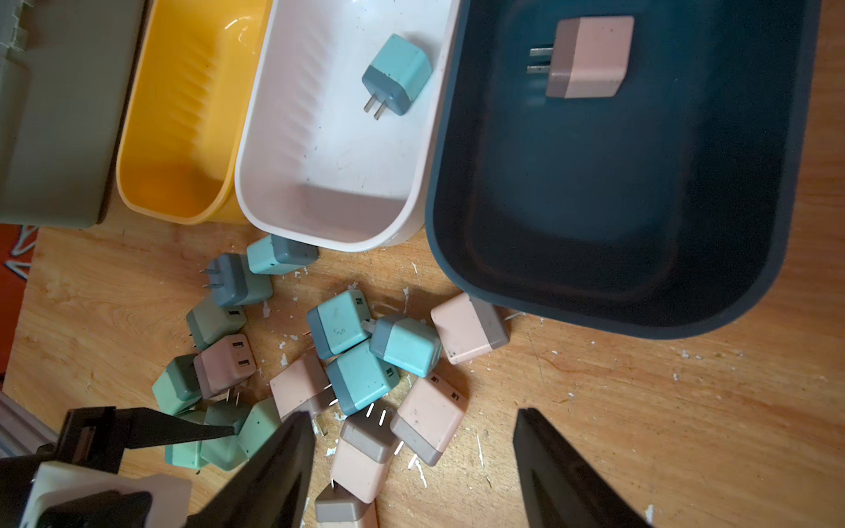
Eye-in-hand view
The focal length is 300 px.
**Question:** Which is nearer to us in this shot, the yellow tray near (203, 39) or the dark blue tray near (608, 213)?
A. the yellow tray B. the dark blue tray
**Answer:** B

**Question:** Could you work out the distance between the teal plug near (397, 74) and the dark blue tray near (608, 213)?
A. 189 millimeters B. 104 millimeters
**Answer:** A

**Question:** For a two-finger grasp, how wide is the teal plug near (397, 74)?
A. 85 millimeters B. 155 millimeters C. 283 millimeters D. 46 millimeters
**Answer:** D

